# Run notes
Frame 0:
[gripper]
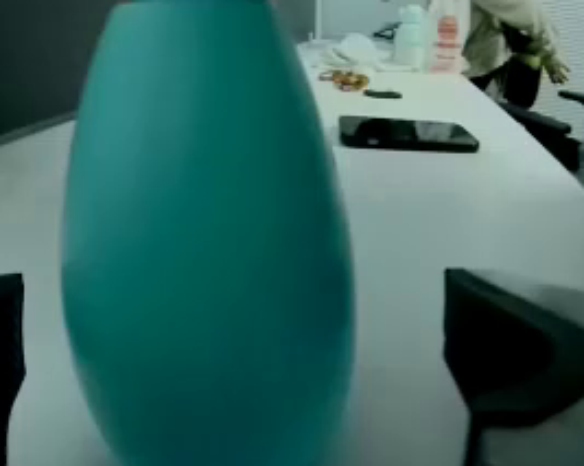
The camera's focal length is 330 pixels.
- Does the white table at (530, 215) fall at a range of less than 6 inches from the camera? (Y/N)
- N
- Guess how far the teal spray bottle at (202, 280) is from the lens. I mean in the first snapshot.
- 2.8 inches
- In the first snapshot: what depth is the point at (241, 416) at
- 3.3 inches
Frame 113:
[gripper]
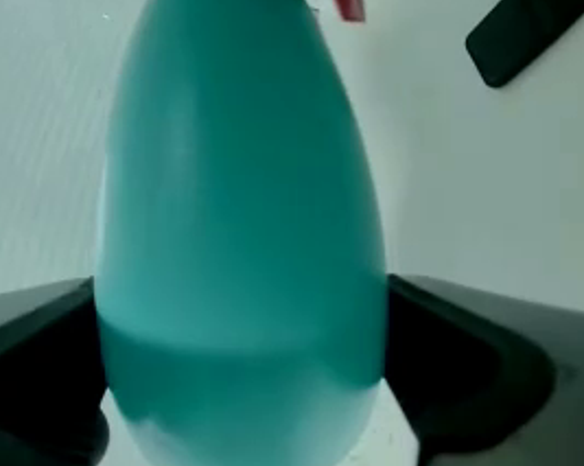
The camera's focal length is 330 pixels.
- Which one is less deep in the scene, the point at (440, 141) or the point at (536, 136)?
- the point at (536, 136)
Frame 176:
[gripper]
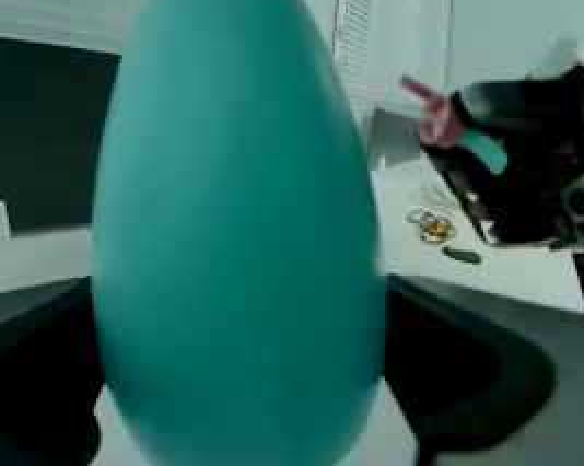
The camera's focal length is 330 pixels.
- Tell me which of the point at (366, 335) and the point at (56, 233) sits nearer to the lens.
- the point at (366, 335)
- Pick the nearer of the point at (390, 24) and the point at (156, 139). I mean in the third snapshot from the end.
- the point at (156, 139)
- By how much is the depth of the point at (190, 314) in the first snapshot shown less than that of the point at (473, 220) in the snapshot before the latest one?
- 9.7 inches
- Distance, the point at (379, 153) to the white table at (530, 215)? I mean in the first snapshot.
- 5.6 inches
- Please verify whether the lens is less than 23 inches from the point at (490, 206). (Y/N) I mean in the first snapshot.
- Y
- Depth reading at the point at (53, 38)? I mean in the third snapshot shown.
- 12.0 inches
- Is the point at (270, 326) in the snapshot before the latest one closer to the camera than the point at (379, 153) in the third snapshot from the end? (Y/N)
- Y
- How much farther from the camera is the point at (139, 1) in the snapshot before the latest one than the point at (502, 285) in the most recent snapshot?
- 2.7 inches
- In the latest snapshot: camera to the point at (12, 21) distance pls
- 10.1 inches
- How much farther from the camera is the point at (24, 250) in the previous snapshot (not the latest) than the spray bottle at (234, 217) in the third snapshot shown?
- 14.8 inches
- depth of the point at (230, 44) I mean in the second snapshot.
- 2.4 inches
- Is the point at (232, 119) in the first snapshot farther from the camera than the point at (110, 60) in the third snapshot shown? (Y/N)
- N
